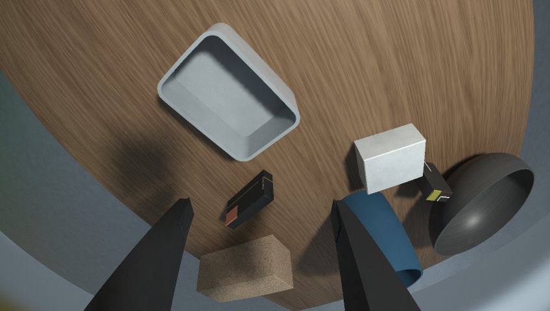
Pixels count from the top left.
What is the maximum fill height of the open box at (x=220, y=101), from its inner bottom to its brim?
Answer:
about 3.3 centimetres
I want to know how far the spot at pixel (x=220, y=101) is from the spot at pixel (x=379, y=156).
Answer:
about 15.2 centimetres
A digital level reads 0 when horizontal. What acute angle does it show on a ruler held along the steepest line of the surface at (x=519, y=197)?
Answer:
about 86 degrees
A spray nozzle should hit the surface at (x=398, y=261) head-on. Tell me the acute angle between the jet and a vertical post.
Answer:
about 89 degrees
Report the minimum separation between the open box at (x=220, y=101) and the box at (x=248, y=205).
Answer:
about 4.3 centimetres
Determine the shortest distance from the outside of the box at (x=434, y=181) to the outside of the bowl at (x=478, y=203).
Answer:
about 0.6 centimetres
